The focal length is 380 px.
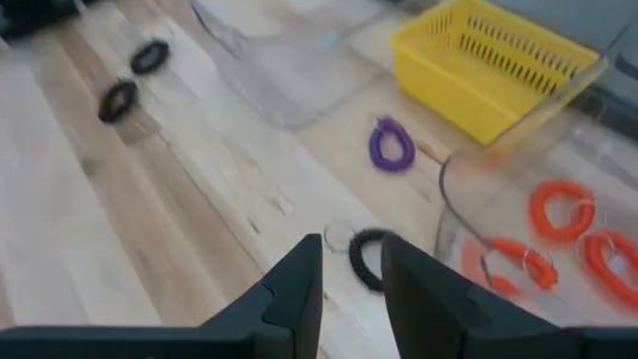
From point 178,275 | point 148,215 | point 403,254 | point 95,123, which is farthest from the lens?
point 95,123

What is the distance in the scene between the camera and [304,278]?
0.253 ft

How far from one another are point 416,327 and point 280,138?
29.8cm

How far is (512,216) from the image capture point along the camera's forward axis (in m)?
0.30

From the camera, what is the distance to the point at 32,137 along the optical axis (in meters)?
0.38

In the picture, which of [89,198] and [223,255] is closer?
[223,255]

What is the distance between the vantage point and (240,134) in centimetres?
37.0

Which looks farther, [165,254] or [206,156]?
[206,156]

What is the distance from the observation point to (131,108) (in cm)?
40.1

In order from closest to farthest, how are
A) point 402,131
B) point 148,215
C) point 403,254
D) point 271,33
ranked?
point 403,254 → point 148,215 → point 402,131 → point 271,33

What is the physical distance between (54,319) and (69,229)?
76 millimetres

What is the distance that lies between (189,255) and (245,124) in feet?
0.46

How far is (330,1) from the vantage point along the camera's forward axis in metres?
0.49

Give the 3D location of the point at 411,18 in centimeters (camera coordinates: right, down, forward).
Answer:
(11.0, -19.2, 45.9)

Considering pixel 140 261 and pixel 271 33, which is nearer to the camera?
pixel 140 261

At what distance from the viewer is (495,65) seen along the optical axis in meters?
0.39

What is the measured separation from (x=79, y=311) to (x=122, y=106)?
21.1cm

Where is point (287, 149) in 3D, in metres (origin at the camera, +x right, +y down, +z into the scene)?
(-0.029, -0.028, 0.355)

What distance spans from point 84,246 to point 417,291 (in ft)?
1.03

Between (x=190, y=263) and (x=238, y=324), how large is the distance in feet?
0.84

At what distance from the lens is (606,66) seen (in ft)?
1.00

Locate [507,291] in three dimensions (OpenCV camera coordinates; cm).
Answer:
(13.0, 7.7, 26.5)

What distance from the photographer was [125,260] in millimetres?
300
